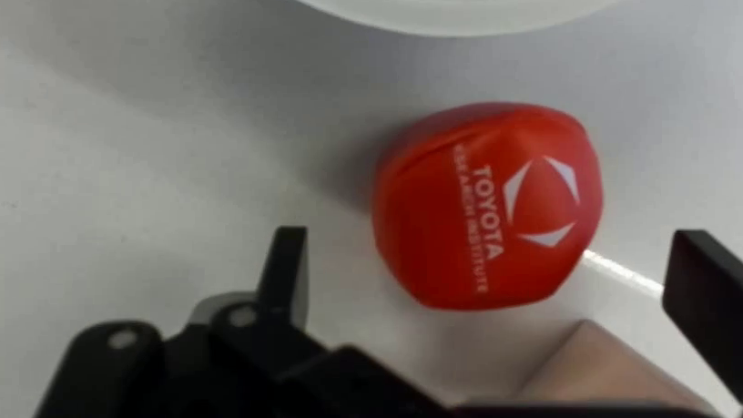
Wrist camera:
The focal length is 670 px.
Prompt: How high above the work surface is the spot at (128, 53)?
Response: About 0.0 in

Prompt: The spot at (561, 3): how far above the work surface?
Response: About 2.1 in

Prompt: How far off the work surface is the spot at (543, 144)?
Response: About 1.7 in

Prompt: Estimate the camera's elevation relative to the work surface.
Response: About 7.5 in

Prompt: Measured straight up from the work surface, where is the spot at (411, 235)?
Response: About 1.6 in

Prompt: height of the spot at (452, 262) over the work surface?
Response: About 1.8 in

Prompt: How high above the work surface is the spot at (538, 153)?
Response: About 1.8 in

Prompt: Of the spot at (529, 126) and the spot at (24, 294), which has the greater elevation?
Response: The spot at (529, 126)

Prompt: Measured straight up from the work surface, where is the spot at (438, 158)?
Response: About 1.6 in

